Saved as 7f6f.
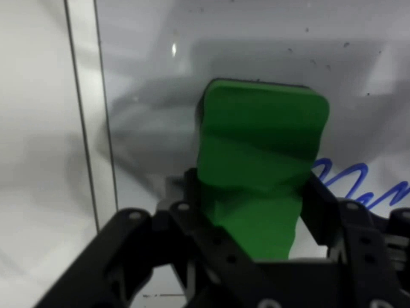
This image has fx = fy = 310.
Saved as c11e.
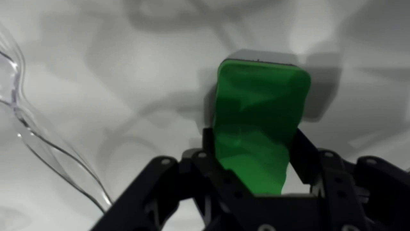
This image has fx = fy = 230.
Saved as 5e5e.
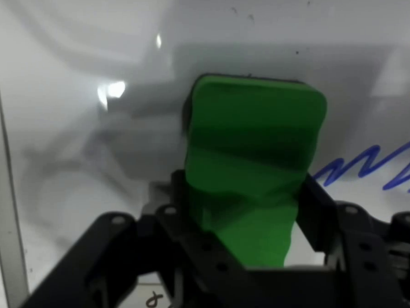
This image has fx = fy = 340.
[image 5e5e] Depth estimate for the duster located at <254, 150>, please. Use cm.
roughly 14.5 centimeters
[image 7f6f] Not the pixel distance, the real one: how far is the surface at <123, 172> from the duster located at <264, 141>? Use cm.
roughly 7.7 centimeters
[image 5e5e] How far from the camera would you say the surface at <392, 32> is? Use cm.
roughly 15.2 centimeters
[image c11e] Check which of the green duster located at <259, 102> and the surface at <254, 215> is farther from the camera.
the green duster located at <259, 102>
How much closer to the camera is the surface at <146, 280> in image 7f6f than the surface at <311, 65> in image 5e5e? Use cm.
3.6 centimeters
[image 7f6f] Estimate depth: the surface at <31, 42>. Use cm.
roughly 14.1 centimeters
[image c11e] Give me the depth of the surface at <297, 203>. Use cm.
roughly 9.2 centimeters
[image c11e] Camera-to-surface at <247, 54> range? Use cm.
roughly 15.7 centimeters
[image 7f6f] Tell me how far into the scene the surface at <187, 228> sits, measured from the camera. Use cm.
roughly 10.7 centimeters
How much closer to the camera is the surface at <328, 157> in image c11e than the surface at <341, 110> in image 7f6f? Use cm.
4.0 centimeters
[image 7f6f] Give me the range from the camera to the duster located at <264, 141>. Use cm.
roughly 14.4 centimeters
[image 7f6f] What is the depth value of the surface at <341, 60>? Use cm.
roughly 15.3 centimeters
